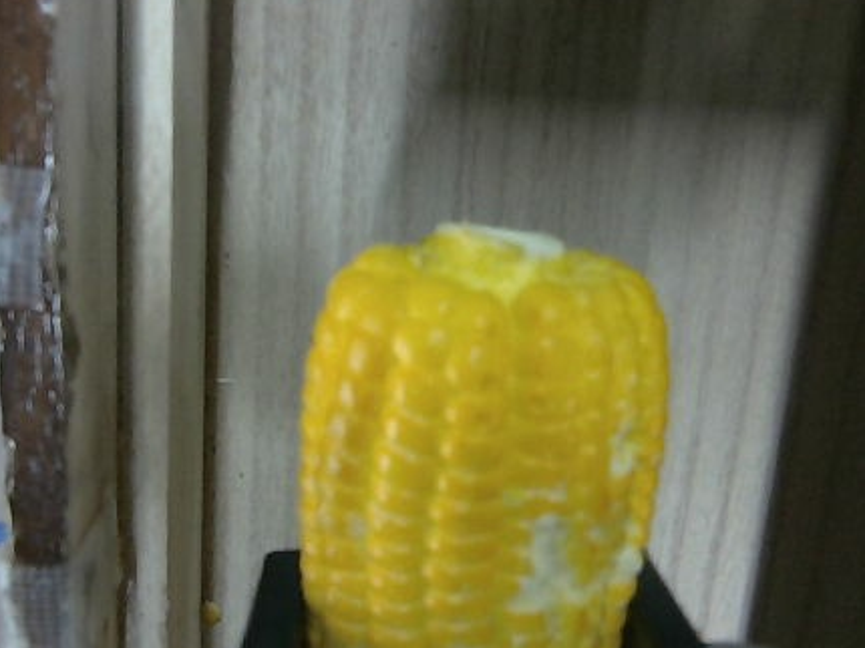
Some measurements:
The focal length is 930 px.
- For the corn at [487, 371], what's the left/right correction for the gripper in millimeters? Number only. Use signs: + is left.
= -2
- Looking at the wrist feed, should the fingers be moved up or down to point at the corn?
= up
